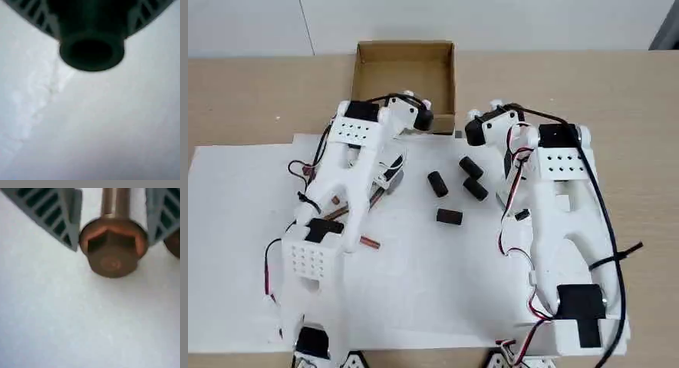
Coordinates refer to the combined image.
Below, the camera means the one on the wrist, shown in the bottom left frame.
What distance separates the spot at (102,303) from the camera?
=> 162 millimeters or so.
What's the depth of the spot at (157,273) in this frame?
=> Roughly 146 millimeters from the viewpoint.
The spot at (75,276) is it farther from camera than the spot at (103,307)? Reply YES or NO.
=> NO
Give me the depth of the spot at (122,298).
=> Roughly 160 millimeters from the viewpoint.
